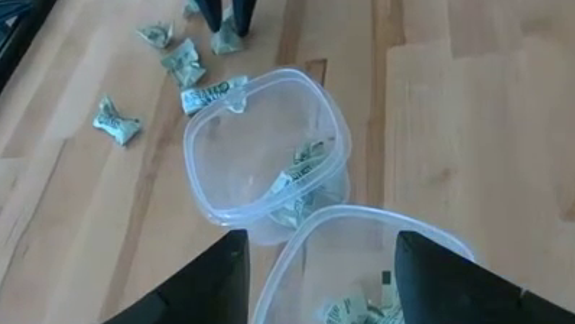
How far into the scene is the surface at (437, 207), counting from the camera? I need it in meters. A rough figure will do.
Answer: 0.25m
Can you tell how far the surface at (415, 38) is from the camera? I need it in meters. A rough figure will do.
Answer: 0.33m
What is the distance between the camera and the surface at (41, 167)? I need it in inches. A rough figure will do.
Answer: 15in
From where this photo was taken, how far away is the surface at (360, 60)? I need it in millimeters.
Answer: 338mm
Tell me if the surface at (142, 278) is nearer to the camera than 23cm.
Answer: No
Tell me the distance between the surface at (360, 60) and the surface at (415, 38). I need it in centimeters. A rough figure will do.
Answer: 4cm
